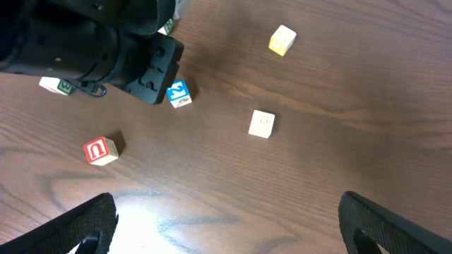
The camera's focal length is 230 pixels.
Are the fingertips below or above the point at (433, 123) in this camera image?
below

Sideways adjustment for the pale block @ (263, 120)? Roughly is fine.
5 centimeters right

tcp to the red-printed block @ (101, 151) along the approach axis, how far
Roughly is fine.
roughly 20 centimeters

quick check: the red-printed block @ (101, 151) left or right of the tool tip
left

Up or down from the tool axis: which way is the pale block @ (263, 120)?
down

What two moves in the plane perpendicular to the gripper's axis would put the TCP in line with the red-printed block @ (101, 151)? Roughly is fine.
17 centimeters left, then 9 centimeters down

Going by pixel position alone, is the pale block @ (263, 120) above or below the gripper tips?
above

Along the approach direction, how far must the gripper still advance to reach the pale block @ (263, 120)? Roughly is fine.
roughly 23 centimeters

